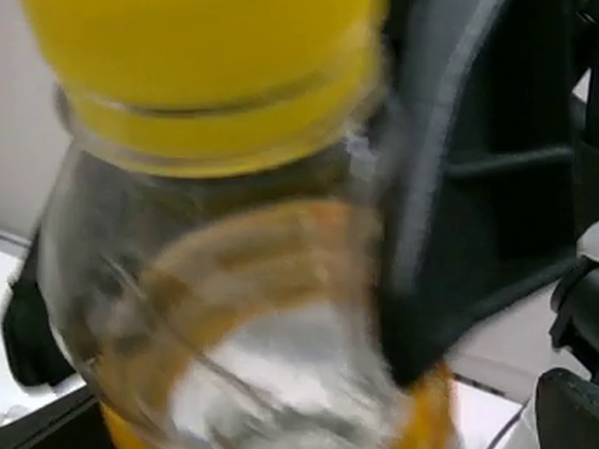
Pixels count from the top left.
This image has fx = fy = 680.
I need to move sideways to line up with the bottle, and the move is 0.3 in left.
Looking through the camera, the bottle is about 2.1 in away.
